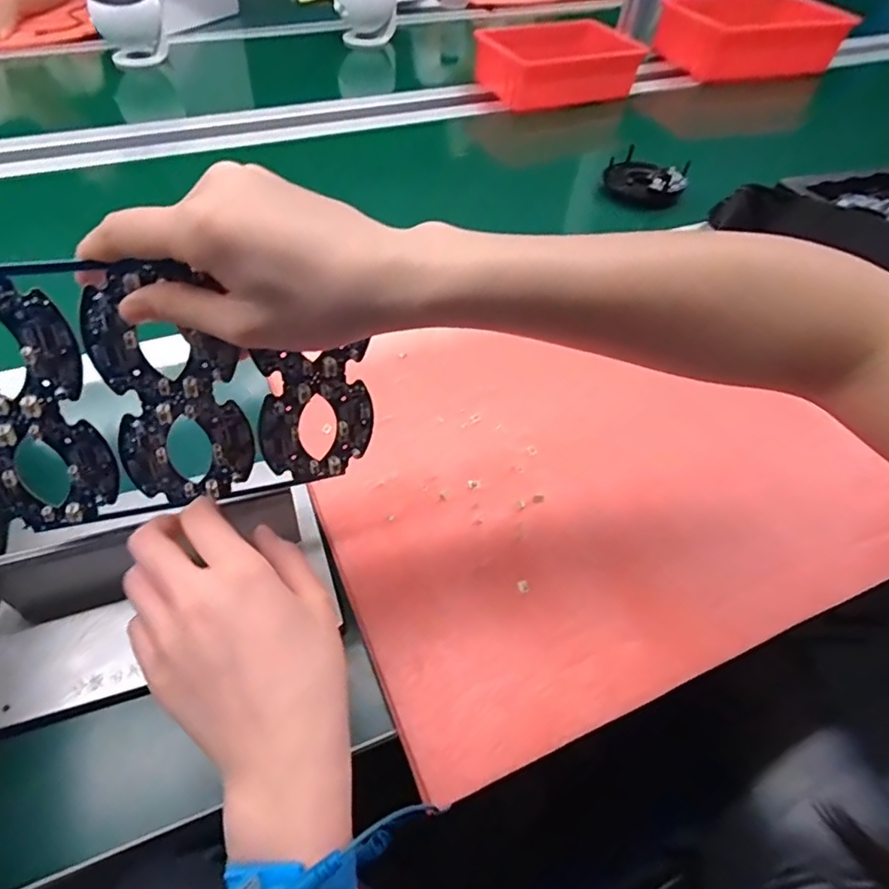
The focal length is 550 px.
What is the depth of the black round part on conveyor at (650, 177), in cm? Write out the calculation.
Endpoints: (606, 166), (684, 190)
Actual size ~ 11.0 cm
Apparent size = sqrt((684 - 606)**2 + (190 - 166)**2) = 82 px
Distance from the camera = focal length * actual size / apparent size = 550 * 11.0 / 82 = 73.8 cm
